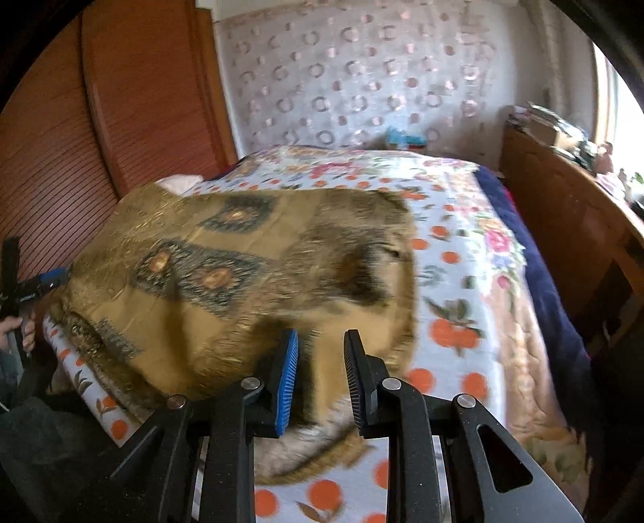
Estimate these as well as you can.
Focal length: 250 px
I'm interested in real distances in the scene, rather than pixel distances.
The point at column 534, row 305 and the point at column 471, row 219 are 42.4 cm apart.
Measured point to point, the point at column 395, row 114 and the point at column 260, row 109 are 119.0 cm apart.
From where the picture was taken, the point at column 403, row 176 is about 110.6 cm away.
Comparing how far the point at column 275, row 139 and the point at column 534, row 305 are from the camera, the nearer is the point at column 534, row 305.
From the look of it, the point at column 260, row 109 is 189.1 cm from the camera.
